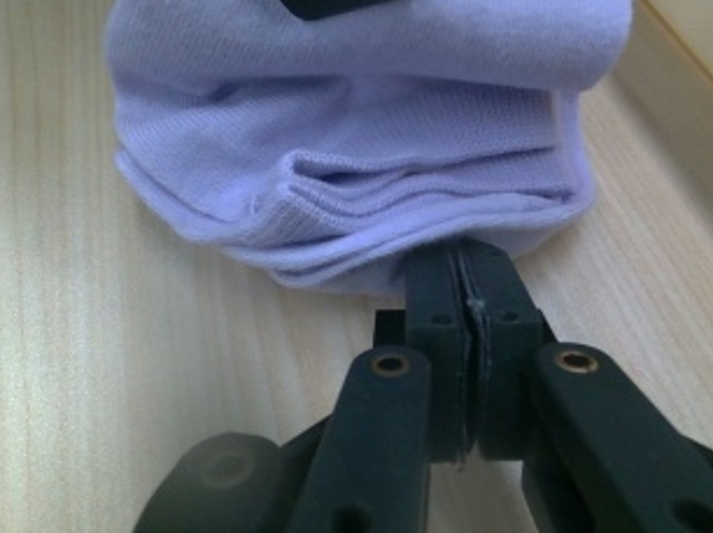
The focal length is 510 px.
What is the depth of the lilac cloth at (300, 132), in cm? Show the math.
Physical size ≈ 8.9 cm
Endpoints: (118, 130), (579, 137)
Size in the image = sqrt((579 - 118)^2 + (137 - 130)^2) = 461 px
Depth = focal length * physical size / size in the image = 510 * 8.9 / 461 = 9.8 cm
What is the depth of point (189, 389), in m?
0.109
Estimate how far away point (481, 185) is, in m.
0.095
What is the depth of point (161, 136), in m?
0.093
